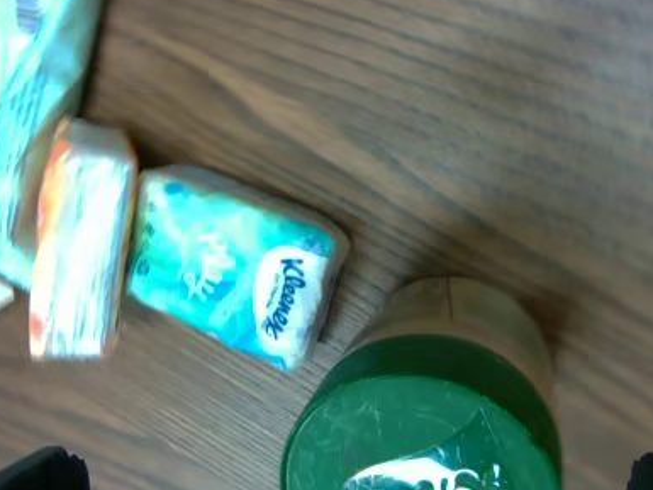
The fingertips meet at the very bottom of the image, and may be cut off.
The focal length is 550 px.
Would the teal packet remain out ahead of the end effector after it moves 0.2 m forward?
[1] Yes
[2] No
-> 2
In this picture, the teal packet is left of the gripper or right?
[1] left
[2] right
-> 1
